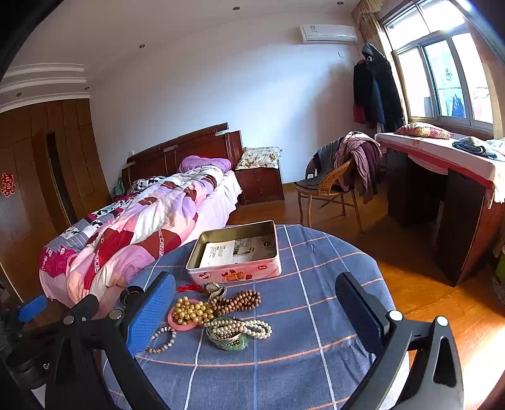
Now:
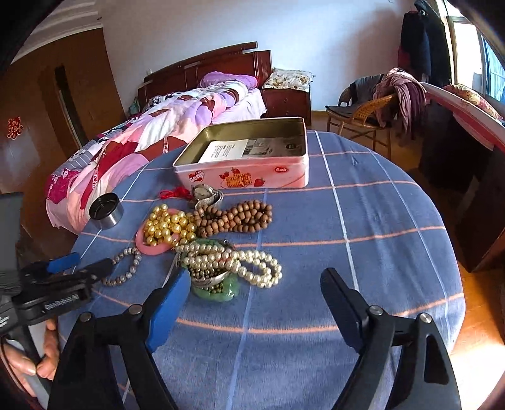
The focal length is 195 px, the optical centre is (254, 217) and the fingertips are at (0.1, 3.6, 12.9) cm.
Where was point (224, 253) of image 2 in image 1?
[237, 323]
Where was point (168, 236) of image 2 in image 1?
[195, 318]
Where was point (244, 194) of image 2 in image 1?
[240, 285]
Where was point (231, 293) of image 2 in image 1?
[244, 344]
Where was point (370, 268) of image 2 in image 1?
[324, 318]
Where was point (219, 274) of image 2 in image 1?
[235, 335]
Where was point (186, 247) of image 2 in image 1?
[211, 323]
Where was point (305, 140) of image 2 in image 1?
[275, 239]
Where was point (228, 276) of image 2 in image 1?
[241, 335]
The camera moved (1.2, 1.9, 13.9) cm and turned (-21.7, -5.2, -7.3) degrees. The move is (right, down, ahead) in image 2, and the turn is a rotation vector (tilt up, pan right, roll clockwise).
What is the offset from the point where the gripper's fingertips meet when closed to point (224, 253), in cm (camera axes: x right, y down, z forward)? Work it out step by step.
Same point in image 1: (237, 323)
Lens distortion: too large to triangulate
Depth ≈ 16.7 cm
Right of the camera = (x − centre x) × depth / focal length = (224 − 254) × 16.7 / 195 = -2.6 cm
Down from the camera = (y − centre y) × depth / focal length = (253 − 217) × 16.7 / 195 = 3.1 cm
From the fingertips = (right, down, depth) − fingertips = (-2.6, 3.1, 16.7) − (0.1, 3.6, 12.9) = (-2.7, -0.5, 3.8) cm
Would closing now pinch that exact spot? no
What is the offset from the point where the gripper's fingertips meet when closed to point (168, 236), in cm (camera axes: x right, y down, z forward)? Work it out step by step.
Same point in image 1: (195, 318)
Lens distortion: too large to triangulate
Depth ≈ 20.6 cm
Right of the camera ≈ -9.8 cm
Down from the camera ≈ 2.2 cm
From the fingertips = (right, down, depth) − fingertips = (-9.8, 2.2, 20.6) − (0.1, 3.6, 12.9) = (-9.9, -1.4, 7.7) cm
Would closing now pinch that exact spot? no
